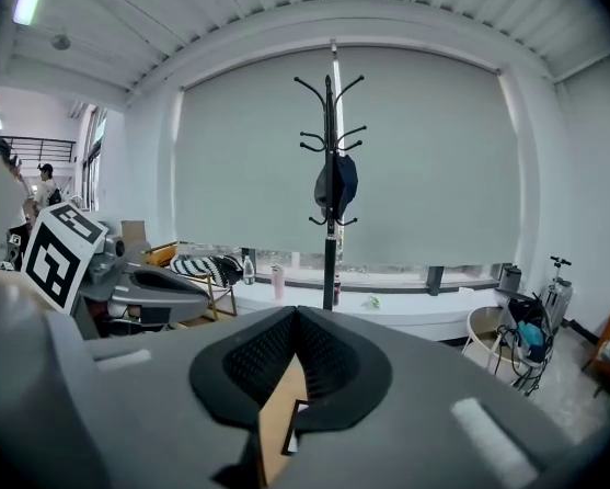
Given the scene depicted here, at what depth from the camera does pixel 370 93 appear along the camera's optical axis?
0.897 metres

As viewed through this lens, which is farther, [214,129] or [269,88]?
[214,129]

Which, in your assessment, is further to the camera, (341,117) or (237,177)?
(237,177)

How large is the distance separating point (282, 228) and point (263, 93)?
1177mm

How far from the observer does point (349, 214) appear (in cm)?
115.3

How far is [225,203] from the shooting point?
1.348 metres

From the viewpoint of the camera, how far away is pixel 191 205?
56.63 inches

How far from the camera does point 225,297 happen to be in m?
1.328

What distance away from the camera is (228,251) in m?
1.479

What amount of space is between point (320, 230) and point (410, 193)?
2.326 ft

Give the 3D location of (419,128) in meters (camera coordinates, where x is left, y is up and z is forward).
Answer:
(-0.847, 0.814, 0.892)

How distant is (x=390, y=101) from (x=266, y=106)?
0.978 m

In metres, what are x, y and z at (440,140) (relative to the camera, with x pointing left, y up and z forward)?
(-1.010, 0.730, 0.878)

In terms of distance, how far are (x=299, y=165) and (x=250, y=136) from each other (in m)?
0.510

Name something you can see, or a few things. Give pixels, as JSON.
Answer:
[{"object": "tabletop", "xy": [277, 420]}]

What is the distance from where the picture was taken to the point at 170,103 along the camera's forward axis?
3.583ft

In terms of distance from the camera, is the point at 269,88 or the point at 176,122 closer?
the point at 269,88

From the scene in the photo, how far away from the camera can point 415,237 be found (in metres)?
1.088
